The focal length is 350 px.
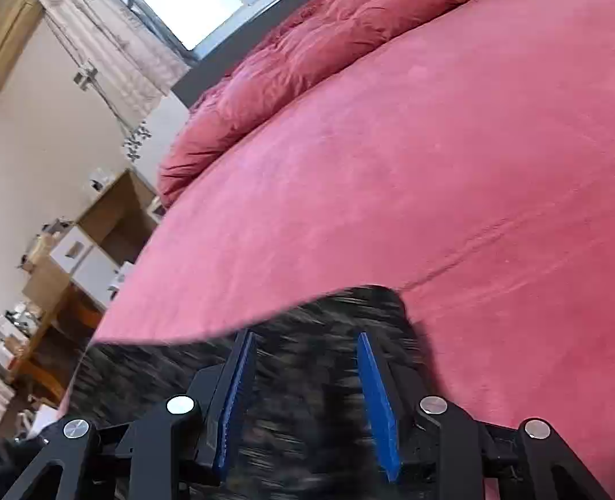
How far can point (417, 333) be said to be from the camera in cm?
18.9

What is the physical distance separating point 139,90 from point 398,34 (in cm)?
159.6

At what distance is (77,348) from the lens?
5.167ft

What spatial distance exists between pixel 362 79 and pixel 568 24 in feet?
1.536

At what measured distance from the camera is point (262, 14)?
1.550 m

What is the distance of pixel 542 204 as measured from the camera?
0.186 m

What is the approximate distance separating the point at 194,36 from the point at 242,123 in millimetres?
1151

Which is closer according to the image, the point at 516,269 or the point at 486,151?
the point at 516,269

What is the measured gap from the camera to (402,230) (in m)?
0.261

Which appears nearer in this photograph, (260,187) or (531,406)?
(531,406)

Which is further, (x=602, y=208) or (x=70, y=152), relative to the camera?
(x=70, y=152)

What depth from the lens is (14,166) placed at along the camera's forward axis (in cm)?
175.3

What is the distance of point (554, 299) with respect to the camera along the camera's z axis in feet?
0.473

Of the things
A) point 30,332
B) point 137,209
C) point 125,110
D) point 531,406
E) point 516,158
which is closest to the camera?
point 531,406

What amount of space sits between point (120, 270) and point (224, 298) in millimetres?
1607

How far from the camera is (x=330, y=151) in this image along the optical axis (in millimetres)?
483

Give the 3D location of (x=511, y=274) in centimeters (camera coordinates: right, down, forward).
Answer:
(11.3, 1.3, 17.2)

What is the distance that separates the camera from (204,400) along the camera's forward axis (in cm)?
8.1

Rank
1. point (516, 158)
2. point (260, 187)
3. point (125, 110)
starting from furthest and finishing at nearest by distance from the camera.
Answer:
point (125, 110) > point (260, 187) > point (516, 158)

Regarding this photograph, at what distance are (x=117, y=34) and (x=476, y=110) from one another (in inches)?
83.18

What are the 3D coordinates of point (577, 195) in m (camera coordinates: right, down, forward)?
(0.166, -0.034, 0.170)

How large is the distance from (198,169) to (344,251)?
1.030m

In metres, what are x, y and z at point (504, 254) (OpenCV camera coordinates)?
(0.114, 0.002, 0.183)
